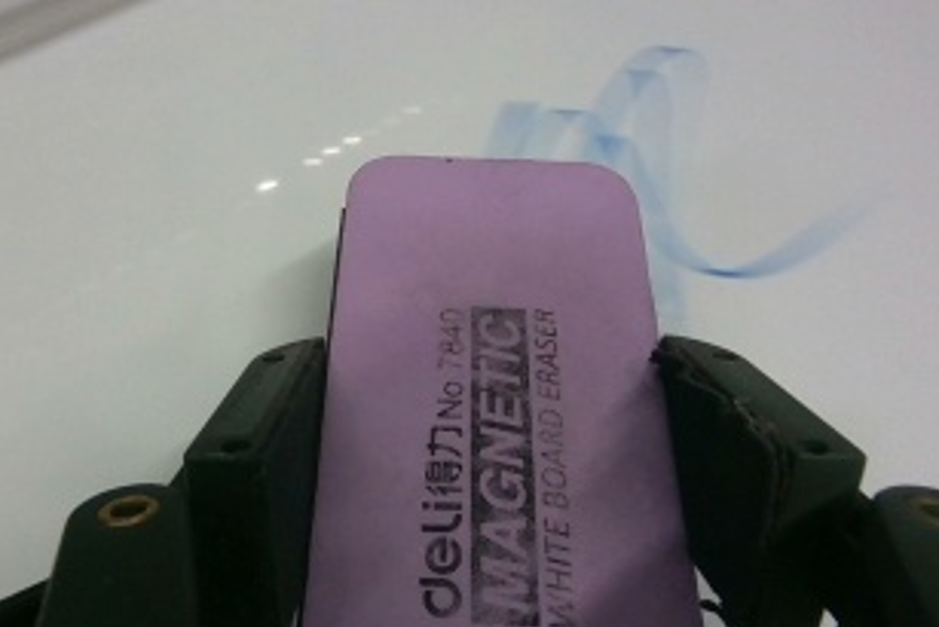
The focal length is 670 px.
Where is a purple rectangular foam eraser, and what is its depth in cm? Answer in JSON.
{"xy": [503, 607], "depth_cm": 7.6}
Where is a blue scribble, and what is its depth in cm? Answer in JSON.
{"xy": [628, 136], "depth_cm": 16.2}
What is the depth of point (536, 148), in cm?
16.0
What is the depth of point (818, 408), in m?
0.129
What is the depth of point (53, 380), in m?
0.129
